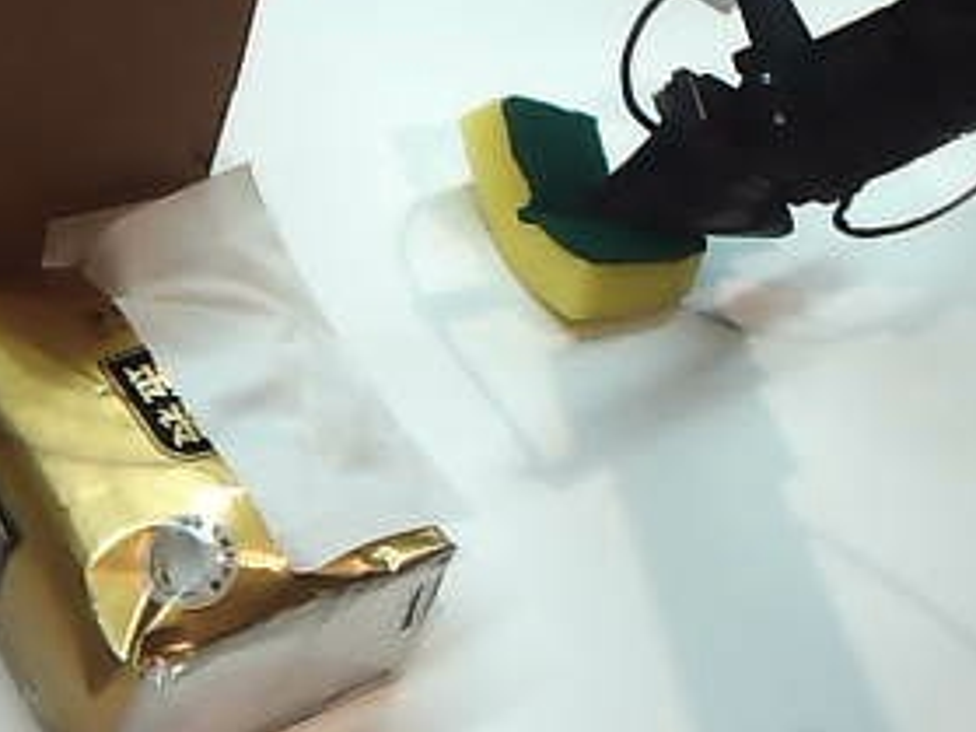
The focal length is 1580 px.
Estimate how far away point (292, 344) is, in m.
0.46
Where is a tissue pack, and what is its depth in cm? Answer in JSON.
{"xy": [166, 639], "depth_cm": 37.2}
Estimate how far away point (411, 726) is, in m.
0.44
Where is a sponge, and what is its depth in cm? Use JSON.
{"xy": [540, 155], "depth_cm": 62.8}
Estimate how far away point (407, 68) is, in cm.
72.1
